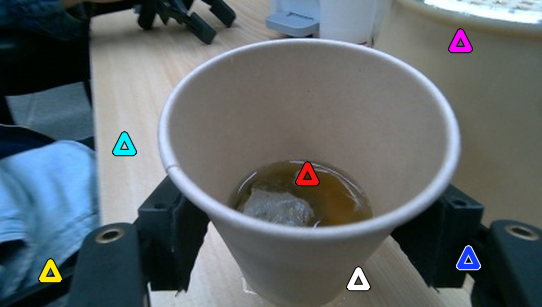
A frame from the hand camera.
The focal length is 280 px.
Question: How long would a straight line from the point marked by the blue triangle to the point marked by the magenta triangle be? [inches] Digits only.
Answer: 4

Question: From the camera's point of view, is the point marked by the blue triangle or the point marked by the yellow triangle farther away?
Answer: point marked by the yellow triangle

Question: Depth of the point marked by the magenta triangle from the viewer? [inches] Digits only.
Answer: 5

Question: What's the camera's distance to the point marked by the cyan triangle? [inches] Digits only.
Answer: 10

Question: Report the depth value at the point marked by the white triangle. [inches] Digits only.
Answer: 6

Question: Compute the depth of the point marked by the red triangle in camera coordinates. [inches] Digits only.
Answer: 5

